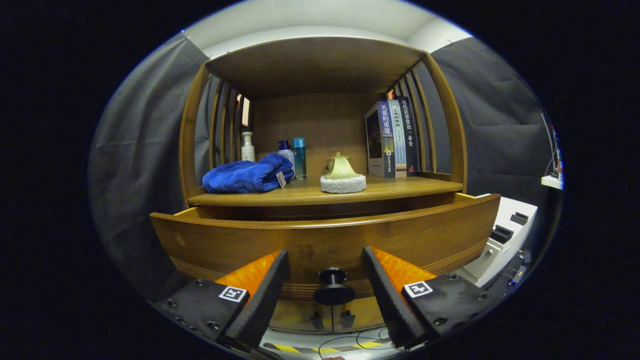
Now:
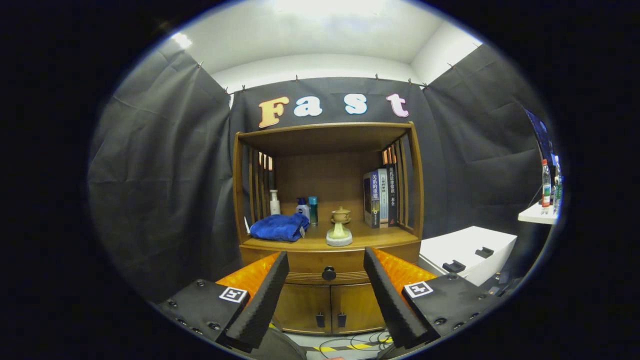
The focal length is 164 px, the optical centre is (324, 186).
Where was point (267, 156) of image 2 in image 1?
[243, 96]
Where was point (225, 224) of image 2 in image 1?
hidden
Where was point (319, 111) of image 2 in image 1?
hidden
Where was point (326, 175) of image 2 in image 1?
[316, 117]
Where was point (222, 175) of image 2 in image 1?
[197, 138]
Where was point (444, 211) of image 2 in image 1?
hidden
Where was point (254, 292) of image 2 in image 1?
on the gripper
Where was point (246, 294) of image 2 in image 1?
on the gripper
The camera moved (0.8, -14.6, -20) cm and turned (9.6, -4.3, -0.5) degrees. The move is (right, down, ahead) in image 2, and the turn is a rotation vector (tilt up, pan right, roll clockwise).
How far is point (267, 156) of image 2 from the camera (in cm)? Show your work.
Match in image 1: (243, 96)
Lens distortion: too large to triangulate
Estimated depth ≈ 76.2 cm
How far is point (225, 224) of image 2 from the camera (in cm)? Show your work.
Match in image 1: hidden, so can't triangulate
Estimated depth ≈ 114.7 cm
